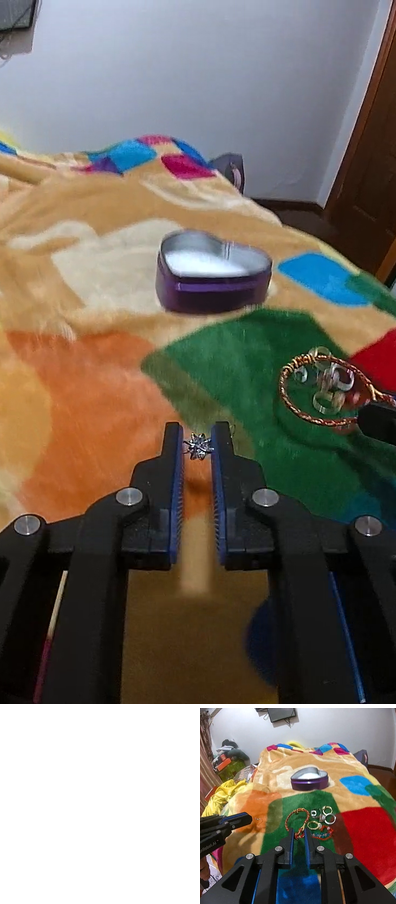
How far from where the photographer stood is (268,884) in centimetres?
3.9

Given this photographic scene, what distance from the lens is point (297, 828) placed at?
0.161 meters

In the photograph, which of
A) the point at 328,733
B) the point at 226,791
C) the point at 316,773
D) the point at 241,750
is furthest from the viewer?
the point at 241,750

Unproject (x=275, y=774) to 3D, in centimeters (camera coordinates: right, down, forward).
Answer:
(-8.9, -12.7, 34.9)

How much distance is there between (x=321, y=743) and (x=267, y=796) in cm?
142.2

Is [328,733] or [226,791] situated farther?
[328,733]

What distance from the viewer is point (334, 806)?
0.177 meters

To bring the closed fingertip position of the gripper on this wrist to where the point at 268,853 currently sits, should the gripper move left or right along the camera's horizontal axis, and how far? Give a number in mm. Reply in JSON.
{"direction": "left", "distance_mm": 24}

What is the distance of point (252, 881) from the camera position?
44 millimetres

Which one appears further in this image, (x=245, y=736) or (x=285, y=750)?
(x=245, y=736)

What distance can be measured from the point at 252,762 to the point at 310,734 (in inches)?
47.70

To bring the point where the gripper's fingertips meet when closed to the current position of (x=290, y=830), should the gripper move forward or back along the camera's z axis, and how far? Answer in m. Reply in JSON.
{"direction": "back", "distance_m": 0.019}

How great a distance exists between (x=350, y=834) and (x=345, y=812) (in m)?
0.045

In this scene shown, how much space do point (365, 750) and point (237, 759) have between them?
2.164 m

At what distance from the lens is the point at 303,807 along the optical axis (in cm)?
19.7

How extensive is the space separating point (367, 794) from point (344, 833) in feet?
0.415

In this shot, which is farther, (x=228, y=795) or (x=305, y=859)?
(x=228, y=795)

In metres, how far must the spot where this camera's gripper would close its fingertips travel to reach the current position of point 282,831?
0.044

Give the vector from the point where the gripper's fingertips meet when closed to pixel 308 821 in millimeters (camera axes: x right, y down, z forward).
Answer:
(19, -10, 41)

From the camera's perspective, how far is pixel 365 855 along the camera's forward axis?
0.321 ft

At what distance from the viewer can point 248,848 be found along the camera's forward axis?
0.448ft

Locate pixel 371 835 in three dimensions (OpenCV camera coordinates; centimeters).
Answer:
(12.4, 4.9, 11.3)

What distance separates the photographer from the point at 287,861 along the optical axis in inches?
2.44

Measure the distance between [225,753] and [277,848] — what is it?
1845mm

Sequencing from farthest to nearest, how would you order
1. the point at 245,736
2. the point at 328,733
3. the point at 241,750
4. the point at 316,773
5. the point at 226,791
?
the point at 241,750
the point at 245,736
the point at 328,733
the point at 226,791
the point at 316,773

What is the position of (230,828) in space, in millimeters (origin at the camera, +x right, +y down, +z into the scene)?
(-97, 32, 104)

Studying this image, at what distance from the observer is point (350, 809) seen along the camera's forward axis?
0.520ft
